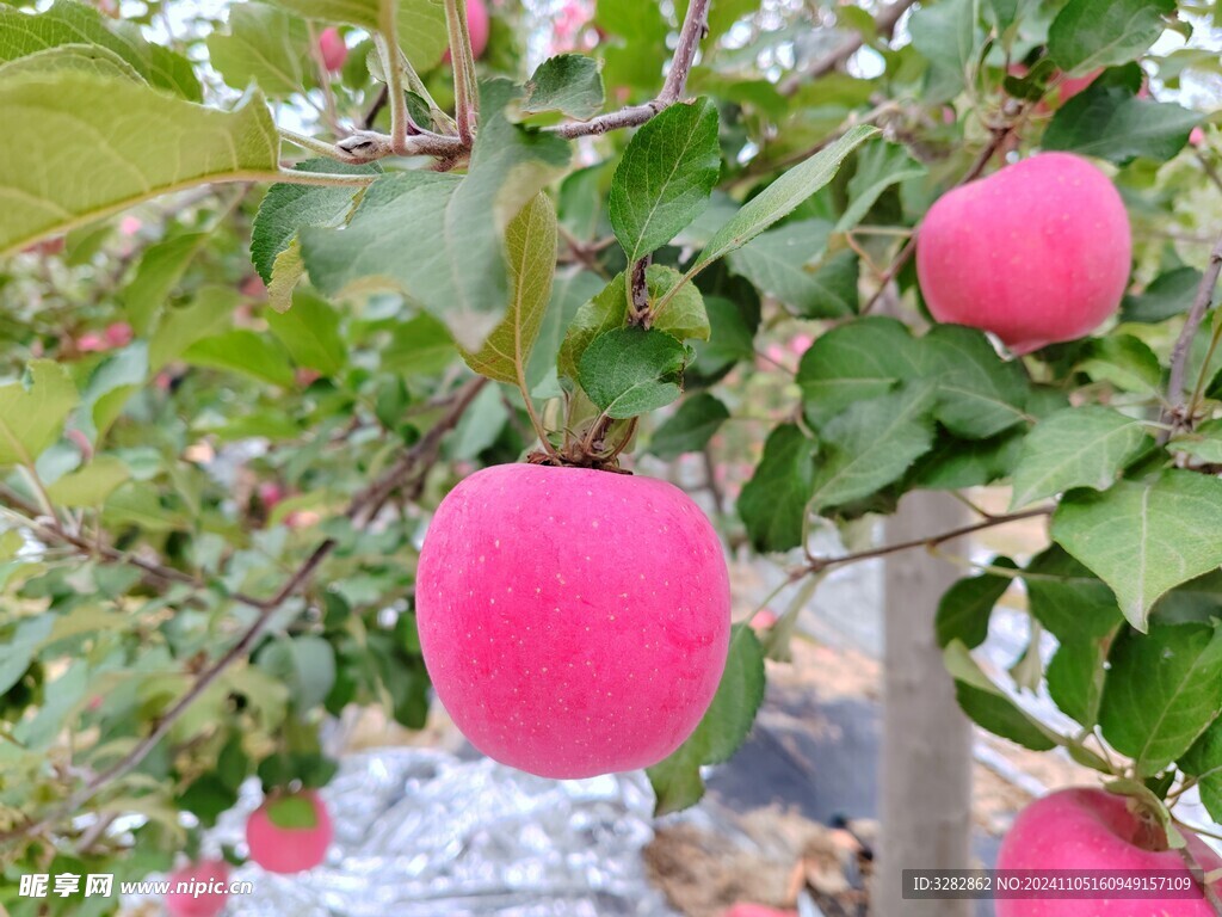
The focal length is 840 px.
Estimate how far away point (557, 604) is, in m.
0.229
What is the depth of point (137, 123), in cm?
17.1
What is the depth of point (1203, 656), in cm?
28.4
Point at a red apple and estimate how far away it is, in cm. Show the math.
Position in the image: (573, 616)
Endpoints: (449, 494), (691, 733)
Apparent size = sqrt((691 - 449)^2 + (733 - 494)^2) = 340 px
True size: about 9.6 cm
Depth = focal length * true size / apparent size = 840 * 9.6 / 340 = 23.7 cm
